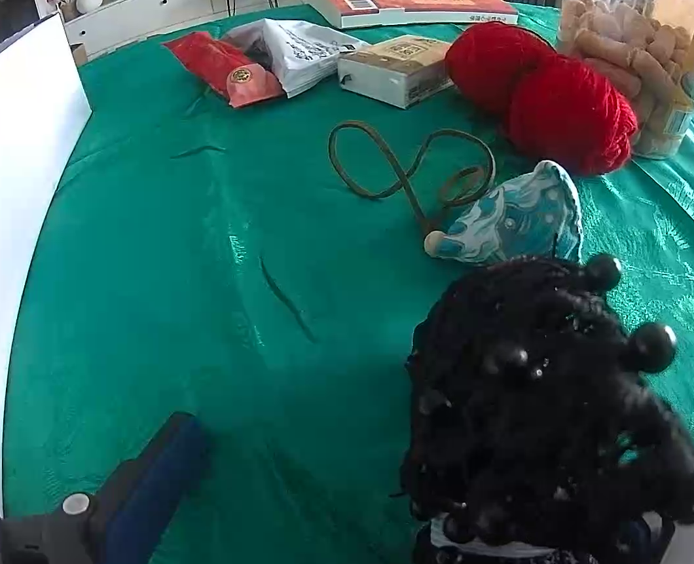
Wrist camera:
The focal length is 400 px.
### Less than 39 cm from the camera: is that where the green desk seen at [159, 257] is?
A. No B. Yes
B

